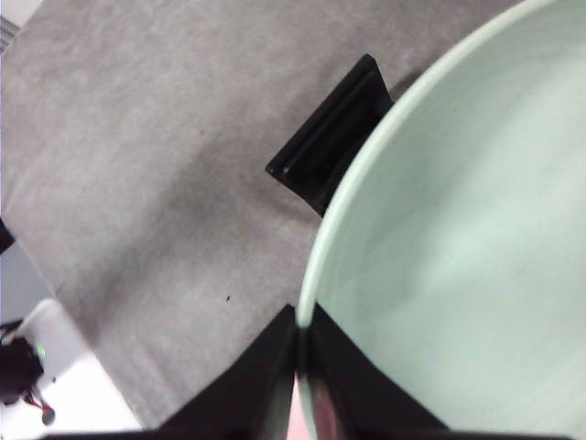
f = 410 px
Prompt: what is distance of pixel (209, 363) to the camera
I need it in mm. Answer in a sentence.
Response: The camera is separated from pixel (209, 363) by 396 millimeters.

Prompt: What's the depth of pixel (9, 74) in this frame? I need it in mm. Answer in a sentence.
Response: The z-distance from the camera to pixel (9, 74) is 550 millimeters.

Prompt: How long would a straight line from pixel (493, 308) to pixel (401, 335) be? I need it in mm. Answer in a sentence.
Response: distance from pixel (493, 308) to pixel (401, 335) is roughly 49 millimeters

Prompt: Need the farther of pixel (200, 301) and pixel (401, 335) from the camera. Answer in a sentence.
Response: Seen from the camera, of pixel (200, 301) and pixel (401, 335) the further one is pixel (200, 301).

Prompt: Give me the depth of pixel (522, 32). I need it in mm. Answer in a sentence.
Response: The estimated depth of pixel (522, 32) from the camera is 125 millimeters.

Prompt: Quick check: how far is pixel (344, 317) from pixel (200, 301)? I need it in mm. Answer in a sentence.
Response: Taking depth into account, pixel (344, 317) and pixel (200, 301) are 282 millimeters apart.

